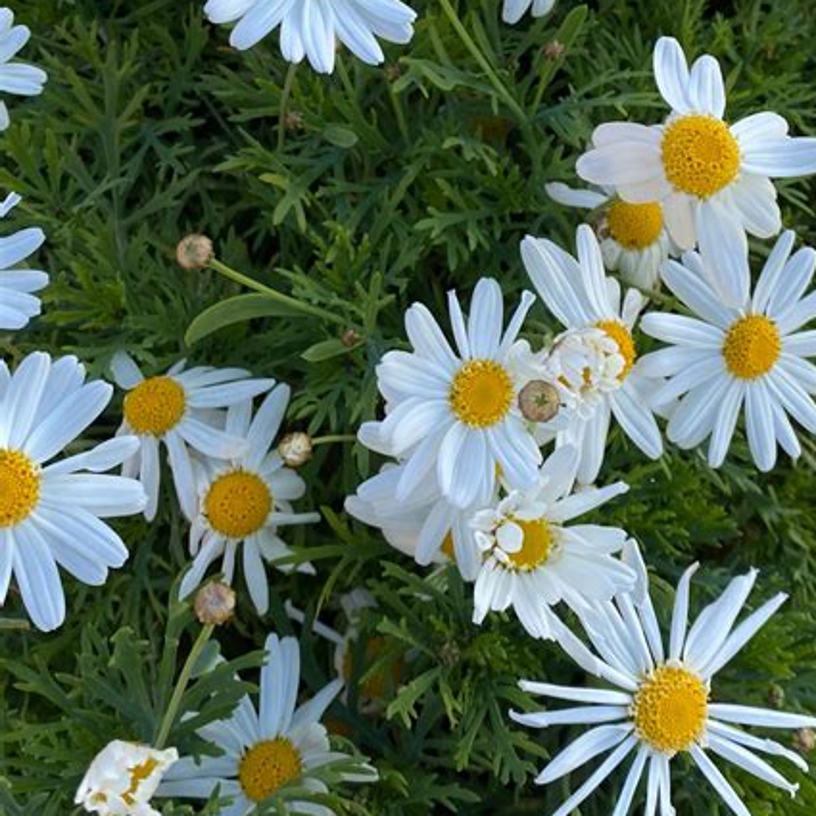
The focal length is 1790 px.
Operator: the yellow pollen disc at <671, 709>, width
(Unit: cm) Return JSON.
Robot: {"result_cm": 1.5}
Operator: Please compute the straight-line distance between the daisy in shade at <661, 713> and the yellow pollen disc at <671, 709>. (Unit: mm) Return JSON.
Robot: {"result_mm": 2}
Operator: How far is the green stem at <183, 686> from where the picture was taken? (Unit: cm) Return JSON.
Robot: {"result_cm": 31.1}
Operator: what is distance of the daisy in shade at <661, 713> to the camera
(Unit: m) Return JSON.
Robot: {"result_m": 0.342}
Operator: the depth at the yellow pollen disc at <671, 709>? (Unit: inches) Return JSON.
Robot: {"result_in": 13.4}
